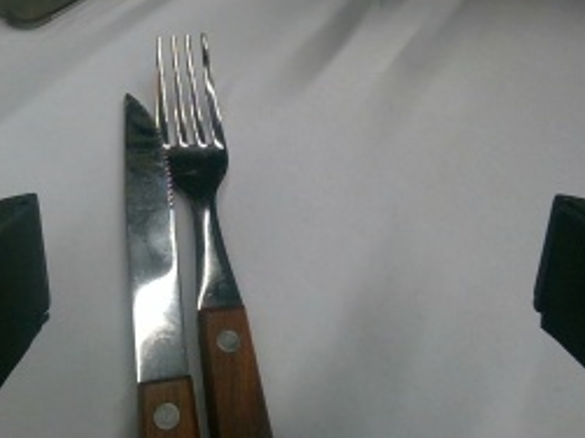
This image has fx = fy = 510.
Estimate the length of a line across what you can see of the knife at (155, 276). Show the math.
Real size ≈ 1.3 cm
Edge pixels: (131, 278), (178, 275)
Apparent size = √((178 − 131)² + (278 − 275)²) = 47 px
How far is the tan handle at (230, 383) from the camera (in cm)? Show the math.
Real size ≈ 1.3 cm
Edge pixels: (207, 388), (260, 379)
Apparent size = √((260 − 207)² + (388 − 379)²) = 54 px
Depth = focal length × real size ÷ apparent size = 510 × 1.3 ÷ 54 = 12.3 cm
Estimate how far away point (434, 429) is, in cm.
13.1
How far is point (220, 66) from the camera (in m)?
0.215
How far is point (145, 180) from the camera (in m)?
0.166
